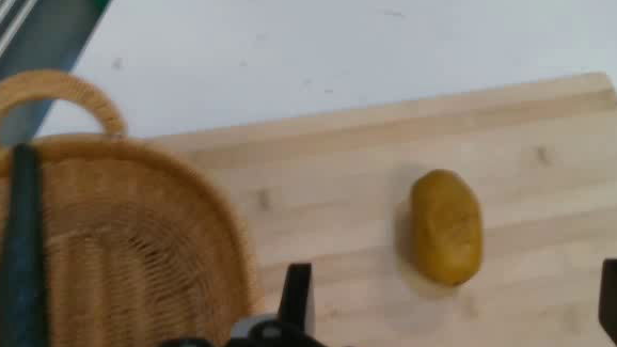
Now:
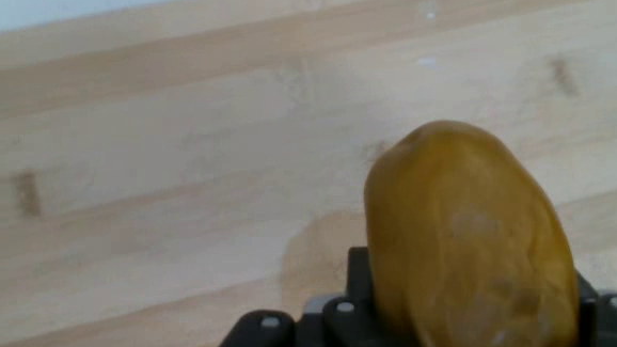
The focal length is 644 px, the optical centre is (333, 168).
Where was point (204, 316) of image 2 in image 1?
[351, 261]
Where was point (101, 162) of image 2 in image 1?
[300, 187]
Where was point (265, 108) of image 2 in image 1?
[381, 165]
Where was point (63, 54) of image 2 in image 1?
[281, 135]
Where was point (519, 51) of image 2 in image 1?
[519, 143]
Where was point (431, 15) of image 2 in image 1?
[471, 123]
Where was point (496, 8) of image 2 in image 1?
[507, 120]
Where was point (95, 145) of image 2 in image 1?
[297, 179]
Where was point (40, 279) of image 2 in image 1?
[271, 239]
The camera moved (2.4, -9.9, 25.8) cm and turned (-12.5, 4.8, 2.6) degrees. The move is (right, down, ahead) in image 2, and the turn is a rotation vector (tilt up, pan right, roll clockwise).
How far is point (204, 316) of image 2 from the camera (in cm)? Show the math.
Same point in image 1: (351, 261)
Lens distortion: small
Corrected for the turn = (351, 261) rotated by (12.5, -4.8, -2.6) degrees = (298, 120)
Parallax in y = 120 - 316 = -196 px
Pixels from centre = 120 - 168 = -48 px
Depth = (focal length * move down - pixels from centre * move ahead) / parallax = (644 * (-9.9) - (-48) * 25.8) / (-196) = (-6375.6 - (-1238.4)) / (-196) = -5137.2 / (-196) = 26.2 cm
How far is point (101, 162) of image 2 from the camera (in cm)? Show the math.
Same point in image 1: (300, 187)
Lens distortion: small
Corrected for the turn = (300, 187) rotated by (12.5, -4.8, -2.6) degrees = (242, 47)
Parallax in x = 242 - 101 = 141 px
Pixels from centre = 242 - 333 = -91 px
Depth = (focal length * move right - pixels from centre * move ahead) / parallax = (644 * 2.4 - (-91) * 25.8) / 141 = (1545.6 - (-2347.8)) / 141 = 3893.4 / 141 = 27.6 cm
